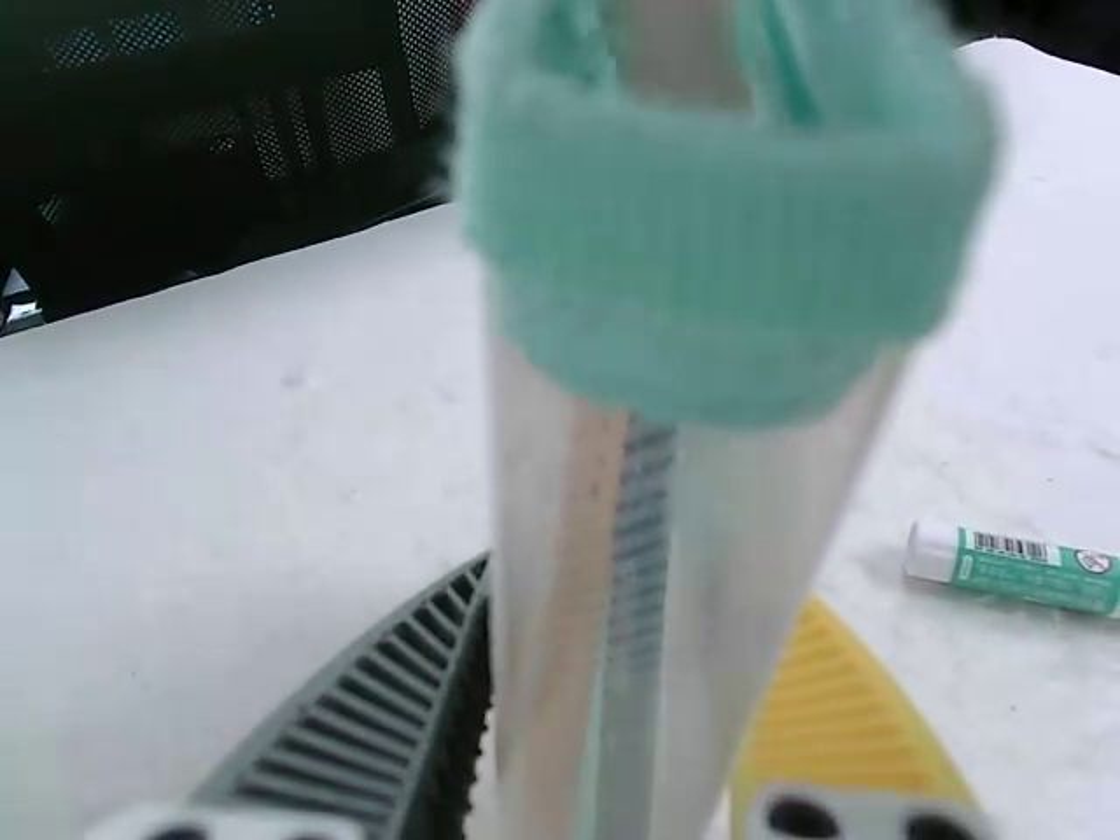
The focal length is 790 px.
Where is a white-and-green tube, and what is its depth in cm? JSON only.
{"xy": [1012, 571], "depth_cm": 26.2}
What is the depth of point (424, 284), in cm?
45.3
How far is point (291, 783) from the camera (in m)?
0.083
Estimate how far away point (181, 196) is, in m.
0.591
